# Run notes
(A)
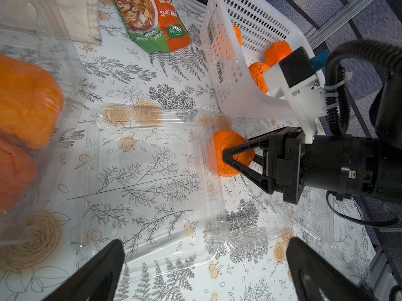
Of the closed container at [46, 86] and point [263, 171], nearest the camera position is the closed container at [46, 86].
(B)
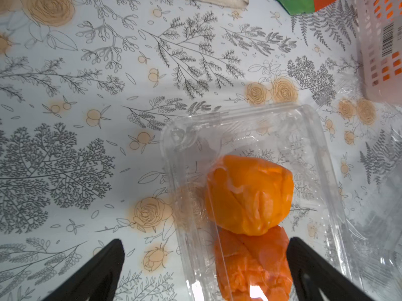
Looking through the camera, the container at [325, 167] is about 8.6 inches away.
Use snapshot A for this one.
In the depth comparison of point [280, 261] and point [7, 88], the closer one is point [7, 88].
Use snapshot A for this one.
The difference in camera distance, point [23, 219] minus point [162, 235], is -2.2 inches.
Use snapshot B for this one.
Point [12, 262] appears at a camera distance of 5.2 inches.
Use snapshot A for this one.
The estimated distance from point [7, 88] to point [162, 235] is 7.1 inches.
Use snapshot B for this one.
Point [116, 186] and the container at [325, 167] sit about 9.8 inches from each other.
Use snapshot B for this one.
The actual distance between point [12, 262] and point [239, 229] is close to 6.9 inches.
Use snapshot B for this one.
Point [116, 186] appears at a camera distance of 6.1 inches.
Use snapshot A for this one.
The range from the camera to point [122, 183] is 7.8 inches.
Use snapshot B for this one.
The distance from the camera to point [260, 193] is 5.3 inches.
